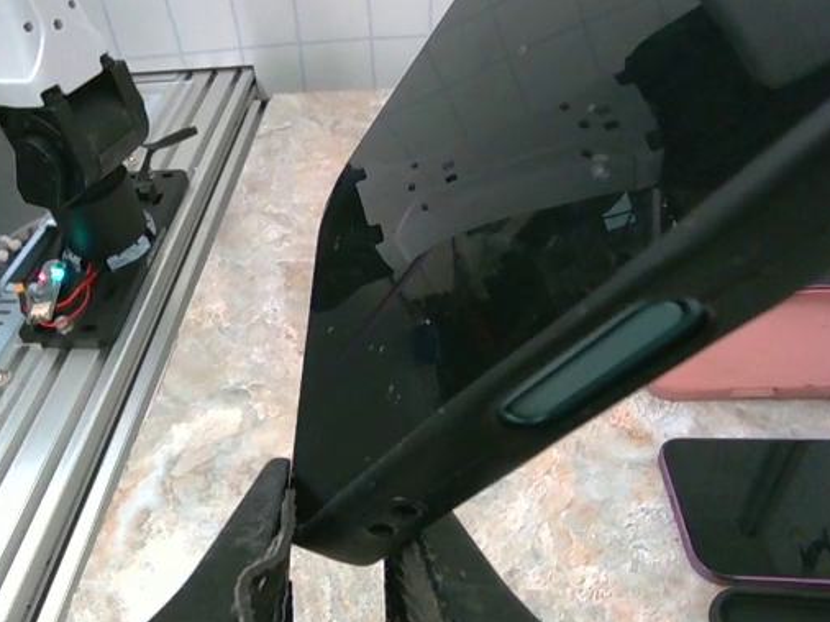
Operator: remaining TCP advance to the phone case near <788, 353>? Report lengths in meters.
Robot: about 0.233m
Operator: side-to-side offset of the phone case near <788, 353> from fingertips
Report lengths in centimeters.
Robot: 25.5cm right
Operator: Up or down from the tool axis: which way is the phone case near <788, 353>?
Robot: down
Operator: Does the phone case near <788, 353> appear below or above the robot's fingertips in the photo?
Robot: above
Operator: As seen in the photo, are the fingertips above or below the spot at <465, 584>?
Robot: above
